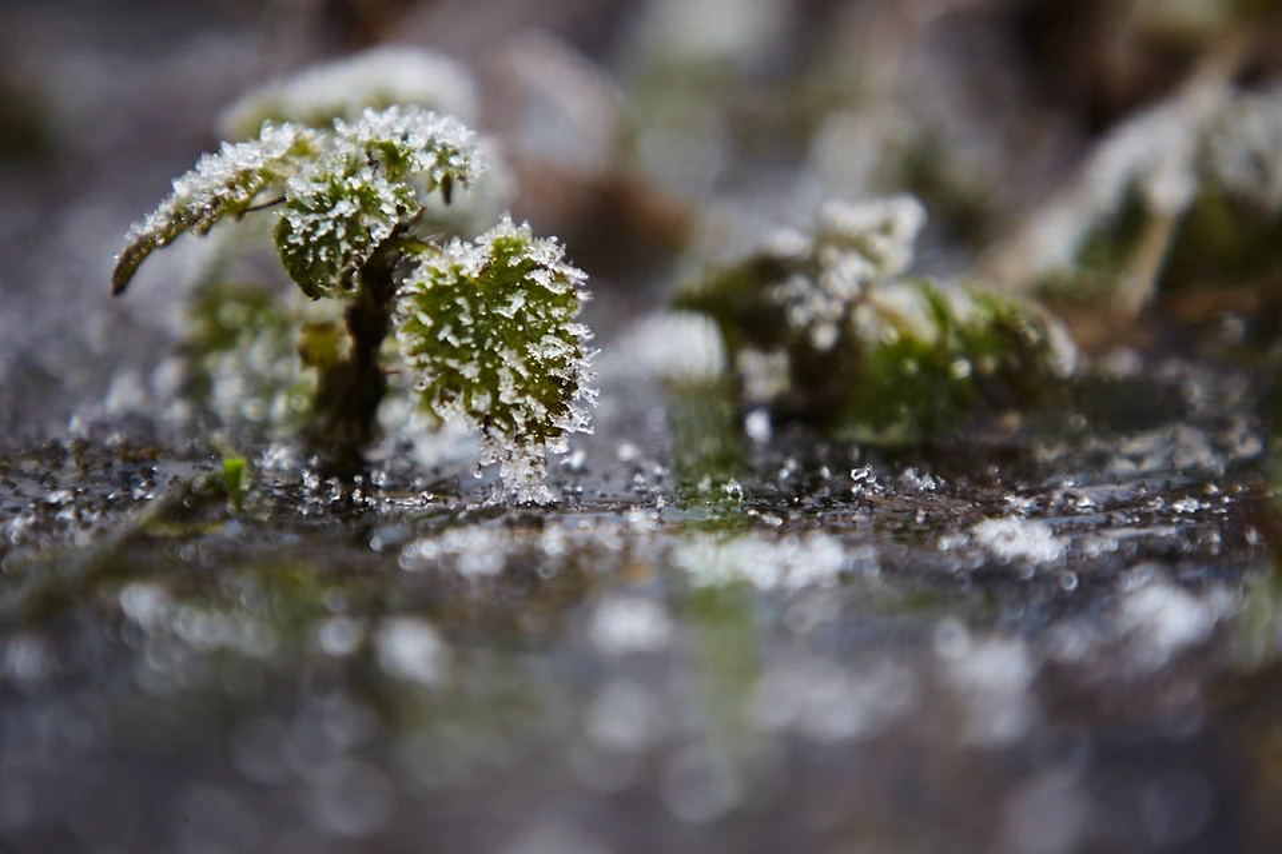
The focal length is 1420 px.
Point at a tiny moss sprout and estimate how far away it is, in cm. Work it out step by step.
Position in the image: (393, 287)
Edge pixels: (204, 155), (585, 419)
Size in pixels = √((585 − 204)² + (419 − 155)²) = 464 px
Physical size ≈ 2.8 cm
Distance from the camera = focal length × physical size / size in pixels = 1420 × 2.8 / 464 = 8.6 cm
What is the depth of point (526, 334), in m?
0.085
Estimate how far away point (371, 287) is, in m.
0.091
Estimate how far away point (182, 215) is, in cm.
8.4
